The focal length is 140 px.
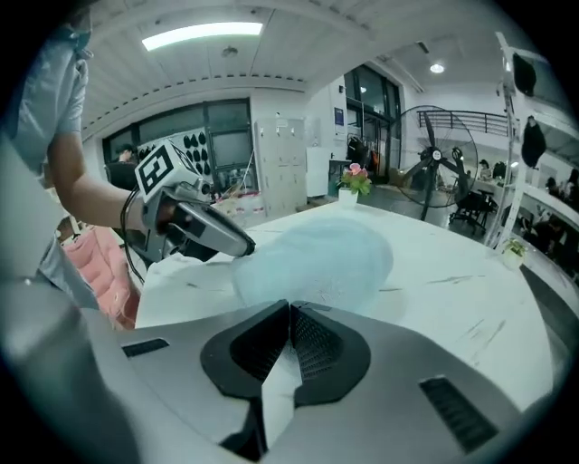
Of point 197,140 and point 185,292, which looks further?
point 197,140

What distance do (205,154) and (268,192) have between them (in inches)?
65.03

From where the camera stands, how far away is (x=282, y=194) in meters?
2.62

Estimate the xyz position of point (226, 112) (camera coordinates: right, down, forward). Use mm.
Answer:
(-1371, -2597, 2183)

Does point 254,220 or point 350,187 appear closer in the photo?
point 350,187

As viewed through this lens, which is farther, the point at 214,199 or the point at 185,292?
the point at 214,199

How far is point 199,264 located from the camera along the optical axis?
228 mm

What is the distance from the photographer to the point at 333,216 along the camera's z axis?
0.41 metres

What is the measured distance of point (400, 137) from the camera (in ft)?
13.00

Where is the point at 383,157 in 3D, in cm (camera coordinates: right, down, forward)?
(336.6, -281.0, 402.8)

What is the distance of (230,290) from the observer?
0.576 feet

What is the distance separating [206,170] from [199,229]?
127.04 inches

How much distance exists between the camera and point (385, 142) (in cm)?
383.5

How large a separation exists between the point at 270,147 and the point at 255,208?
3.877 feet

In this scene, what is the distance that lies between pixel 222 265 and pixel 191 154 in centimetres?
332.4

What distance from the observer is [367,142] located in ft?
11.70

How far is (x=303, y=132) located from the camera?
7.443ft

